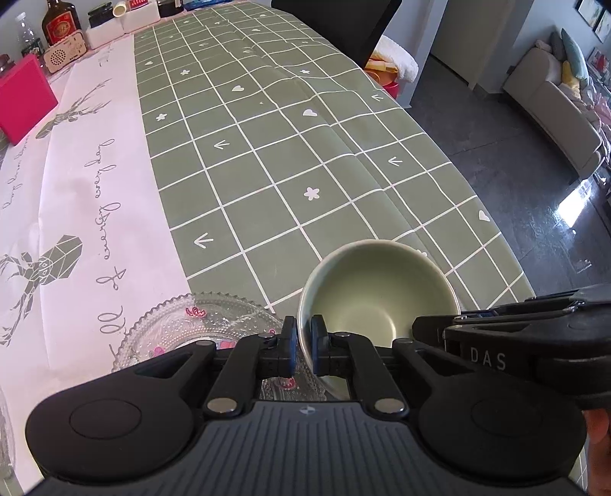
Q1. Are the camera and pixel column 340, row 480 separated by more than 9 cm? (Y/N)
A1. N

